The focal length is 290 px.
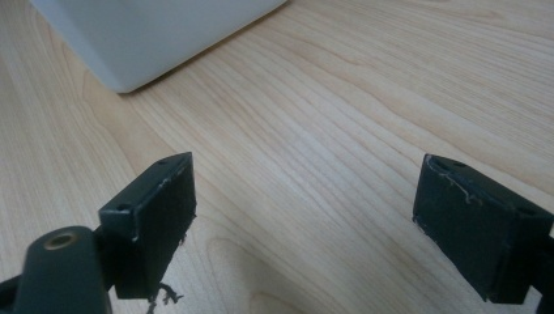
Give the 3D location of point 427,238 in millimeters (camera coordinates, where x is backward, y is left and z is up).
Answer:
(-111, -60, -32)

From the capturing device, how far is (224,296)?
10.9 cm

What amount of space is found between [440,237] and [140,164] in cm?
14.0

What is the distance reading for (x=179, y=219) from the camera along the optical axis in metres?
0.084

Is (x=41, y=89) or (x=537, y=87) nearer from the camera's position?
(x=537, y=87)

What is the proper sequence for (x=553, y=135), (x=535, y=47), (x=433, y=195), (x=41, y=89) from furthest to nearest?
(x=41, y=89), (x=535, y=47), (x=553, y=135), (x=433, y=195)

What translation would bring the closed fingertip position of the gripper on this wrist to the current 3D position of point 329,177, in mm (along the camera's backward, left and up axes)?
(-20, -16, -3)

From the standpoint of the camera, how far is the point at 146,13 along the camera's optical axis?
0.157 m

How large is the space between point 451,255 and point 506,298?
1.5 cm

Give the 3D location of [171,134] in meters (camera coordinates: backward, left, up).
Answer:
(-0.161, 0.059, 0.013)

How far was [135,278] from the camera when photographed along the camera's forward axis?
66 millimetres

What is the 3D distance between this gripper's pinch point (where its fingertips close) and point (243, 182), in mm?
35

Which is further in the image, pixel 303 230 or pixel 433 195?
pixel 303 230

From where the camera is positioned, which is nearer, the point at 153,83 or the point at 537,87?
the point at 537,87

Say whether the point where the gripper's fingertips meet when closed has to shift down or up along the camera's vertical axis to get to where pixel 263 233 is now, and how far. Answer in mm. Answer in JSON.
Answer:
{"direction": "down", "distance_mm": 26}

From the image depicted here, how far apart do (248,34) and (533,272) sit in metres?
0.201

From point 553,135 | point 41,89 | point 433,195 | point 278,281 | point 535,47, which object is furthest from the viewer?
point 41,89

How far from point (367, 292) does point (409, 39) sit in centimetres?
15.7

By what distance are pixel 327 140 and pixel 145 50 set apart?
120 millimetres

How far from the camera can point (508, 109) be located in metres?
0.142

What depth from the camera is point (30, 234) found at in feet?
0.444

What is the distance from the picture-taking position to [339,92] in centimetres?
16.3

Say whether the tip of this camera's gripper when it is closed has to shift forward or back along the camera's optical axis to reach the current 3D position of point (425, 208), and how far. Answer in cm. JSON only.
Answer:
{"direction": "back", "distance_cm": 2.5}

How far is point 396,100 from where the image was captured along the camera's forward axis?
0.507 ft

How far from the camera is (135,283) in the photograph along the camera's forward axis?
0.066 m

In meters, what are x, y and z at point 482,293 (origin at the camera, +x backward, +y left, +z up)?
(-0.068, -0.050, -0.033)

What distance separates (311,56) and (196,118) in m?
0.084
